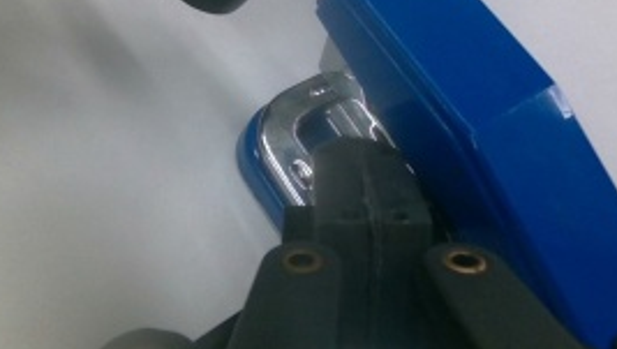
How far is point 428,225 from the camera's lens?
0.238 feet

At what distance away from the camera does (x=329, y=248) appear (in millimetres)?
71

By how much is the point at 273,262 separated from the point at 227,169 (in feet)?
0.225

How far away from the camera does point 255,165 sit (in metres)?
0.125

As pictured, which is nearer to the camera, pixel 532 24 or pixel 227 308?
pixel 227 308

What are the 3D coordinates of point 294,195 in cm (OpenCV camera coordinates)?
(-0.3, 0.5, 11.3)

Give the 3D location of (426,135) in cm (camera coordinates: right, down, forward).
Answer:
(2.1, -0.7, 8.8)

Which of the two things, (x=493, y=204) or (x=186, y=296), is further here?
(x=186, y=296)

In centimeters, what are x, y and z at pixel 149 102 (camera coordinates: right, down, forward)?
(-4.4, -2.0, 13.8)

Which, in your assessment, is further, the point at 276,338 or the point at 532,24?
the point at 532,24

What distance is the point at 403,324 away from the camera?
0.249 ft

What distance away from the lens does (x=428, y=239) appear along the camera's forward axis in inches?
2.88

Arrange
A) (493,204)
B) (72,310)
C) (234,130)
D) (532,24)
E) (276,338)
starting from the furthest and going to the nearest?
(532,24) → (234,130) → (72,310) → (493,204) → (276,338)

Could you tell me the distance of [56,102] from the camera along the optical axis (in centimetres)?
13.4

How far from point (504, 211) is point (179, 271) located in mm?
75

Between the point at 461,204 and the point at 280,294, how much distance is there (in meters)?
0.033

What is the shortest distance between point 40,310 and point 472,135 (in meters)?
0.098

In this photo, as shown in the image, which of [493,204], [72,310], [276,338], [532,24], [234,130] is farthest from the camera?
[532,24]

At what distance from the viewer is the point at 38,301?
0.367ft

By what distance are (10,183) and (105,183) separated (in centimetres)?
2.2

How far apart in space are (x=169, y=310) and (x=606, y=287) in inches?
3.44

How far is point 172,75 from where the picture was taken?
0.471 ft

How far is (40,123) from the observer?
13.1 cm
